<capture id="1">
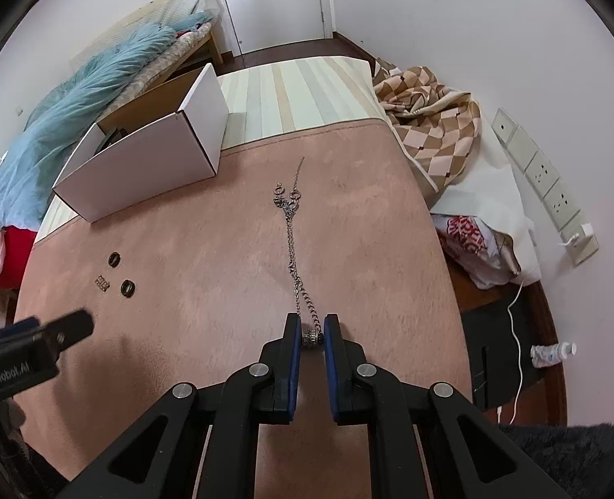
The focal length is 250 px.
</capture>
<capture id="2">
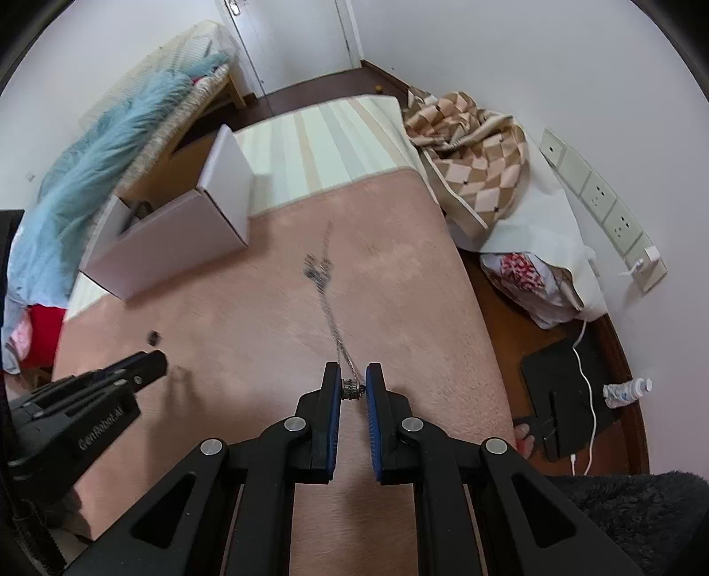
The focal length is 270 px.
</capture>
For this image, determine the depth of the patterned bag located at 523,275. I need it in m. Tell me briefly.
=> Looks like 0.443 m.
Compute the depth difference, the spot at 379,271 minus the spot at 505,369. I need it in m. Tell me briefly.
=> I'd say -0.342 m.
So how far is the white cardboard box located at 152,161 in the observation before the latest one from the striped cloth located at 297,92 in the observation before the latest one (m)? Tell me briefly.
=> approx 0.190 m
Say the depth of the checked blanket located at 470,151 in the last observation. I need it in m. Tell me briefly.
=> It's about 0.582 m away.
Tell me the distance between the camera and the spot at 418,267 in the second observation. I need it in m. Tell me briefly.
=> It's 0.178 m away.
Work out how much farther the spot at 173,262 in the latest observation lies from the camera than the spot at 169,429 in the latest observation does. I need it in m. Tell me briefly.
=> About 0.053 m further away.
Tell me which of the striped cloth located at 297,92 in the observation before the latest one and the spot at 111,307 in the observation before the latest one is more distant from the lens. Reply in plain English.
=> Probably the striped cloth located at 297,92 in the observation before the latest one.
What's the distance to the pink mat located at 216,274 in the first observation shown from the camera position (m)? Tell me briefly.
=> Close to 0.154 m.
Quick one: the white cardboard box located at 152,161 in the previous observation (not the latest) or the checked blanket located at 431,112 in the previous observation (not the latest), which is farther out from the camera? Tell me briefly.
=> The checked blanket.
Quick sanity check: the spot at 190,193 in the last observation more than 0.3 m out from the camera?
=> No.
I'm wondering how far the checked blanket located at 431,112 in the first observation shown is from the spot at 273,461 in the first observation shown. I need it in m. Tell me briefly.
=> approx 0.765 m
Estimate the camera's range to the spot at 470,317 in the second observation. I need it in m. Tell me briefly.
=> Roughly 0.156 m.
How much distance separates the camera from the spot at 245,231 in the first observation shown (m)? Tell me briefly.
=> 0.167 m or so.
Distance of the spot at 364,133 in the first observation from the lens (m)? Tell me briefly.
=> It's 0.203 m away.
